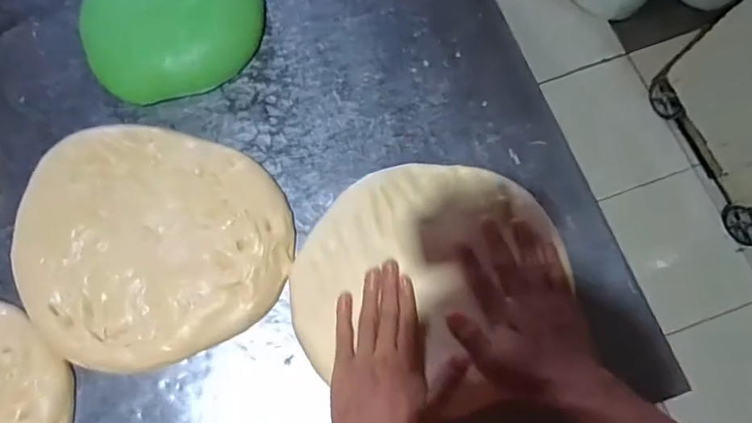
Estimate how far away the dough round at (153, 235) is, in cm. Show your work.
Endpoints: (10, 249), (295, 249)
Physical size: about 31.0 cm
Size in pixels = 295 - 10 = 285 px
Focal length: about 490 px
Distance from the camera = focal length * physical size / size in pixels = 490 * 31.0 / 285 = 53.3 cm
